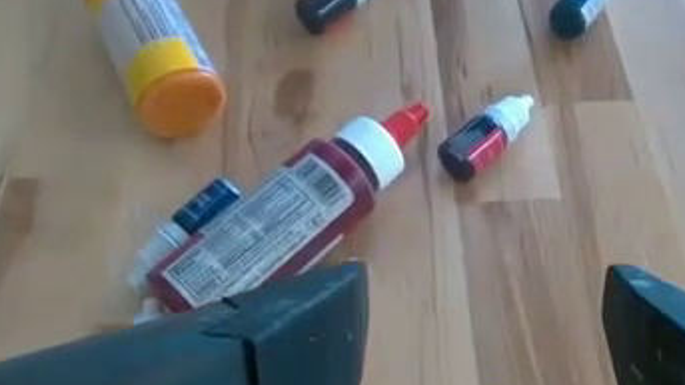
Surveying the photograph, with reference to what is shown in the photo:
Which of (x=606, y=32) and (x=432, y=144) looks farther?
(x=606, y=32)

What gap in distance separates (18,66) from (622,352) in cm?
29.7

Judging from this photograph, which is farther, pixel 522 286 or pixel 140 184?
pixel 140 184

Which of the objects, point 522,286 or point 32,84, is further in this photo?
point 32,84

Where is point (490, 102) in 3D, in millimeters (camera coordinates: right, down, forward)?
(67, -41, 286)

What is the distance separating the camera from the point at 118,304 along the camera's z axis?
24.8cm

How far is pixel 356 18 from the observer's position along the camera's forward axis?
316 mm

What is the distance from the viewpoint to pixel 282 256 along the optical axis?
22.1 cm

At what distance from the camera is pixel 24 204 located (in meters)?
0.27

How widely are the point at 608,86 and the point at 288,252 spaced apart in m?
0.17

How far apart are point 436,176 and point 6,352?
0.17 metres

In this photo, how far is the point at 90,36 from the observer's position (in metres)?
0.32

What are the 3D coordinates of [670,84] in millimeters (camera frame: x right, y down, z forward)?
(154, -51, 286)

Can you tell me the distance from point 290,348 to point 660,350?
4.8cm

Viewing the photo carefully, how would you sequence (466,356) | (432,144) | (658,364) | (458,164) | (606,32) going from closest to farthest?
(658,364), (466,356), (458,164), (432,144), (606,32)

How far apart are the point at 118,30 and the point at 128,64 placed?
0.70 inches

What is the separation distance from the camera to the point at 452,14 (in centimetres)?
31.5

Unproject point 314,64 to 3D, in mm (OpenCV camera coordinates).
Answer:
(-12, -59, 302)

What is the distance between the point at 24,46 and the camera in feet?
1.04

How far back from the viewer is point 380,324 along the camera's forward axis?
0.24 m

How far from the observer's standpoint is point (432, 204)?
10.26 inches

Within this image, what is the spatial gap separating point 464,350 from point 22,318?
157 mm

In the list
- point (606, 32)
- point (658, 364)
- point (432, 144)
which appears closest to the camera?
point (658, 364)
